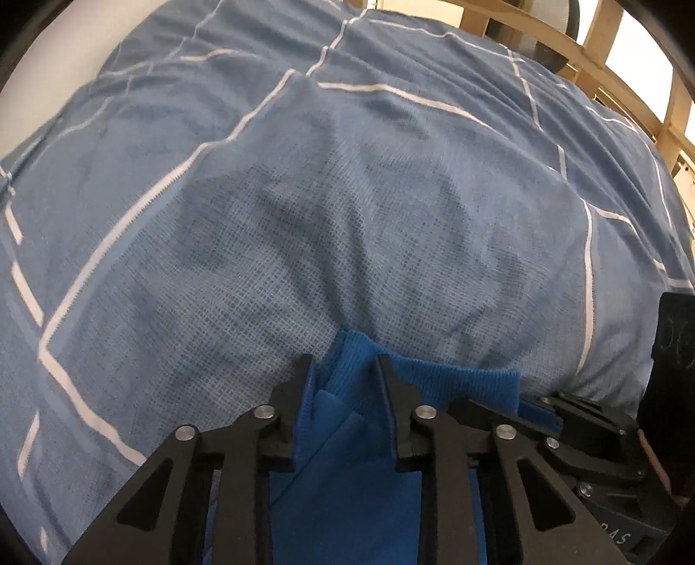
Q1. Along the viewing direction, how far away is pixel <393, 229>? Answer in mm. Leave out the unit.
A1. 125

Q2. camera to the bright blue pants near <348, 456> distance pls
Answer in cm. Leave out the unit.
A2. 8.8

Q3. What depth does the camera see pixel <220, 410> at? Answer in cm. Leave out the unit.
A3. 9.6

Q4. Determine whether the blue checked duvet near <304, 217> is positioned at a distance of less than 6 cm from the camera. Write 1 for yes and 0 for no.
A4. 0

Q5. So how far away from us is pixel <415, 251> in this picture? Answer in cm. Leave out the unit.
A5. 12.3

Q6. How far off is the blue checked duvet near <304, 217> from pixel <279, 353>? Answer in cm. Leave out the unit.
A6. 6.4

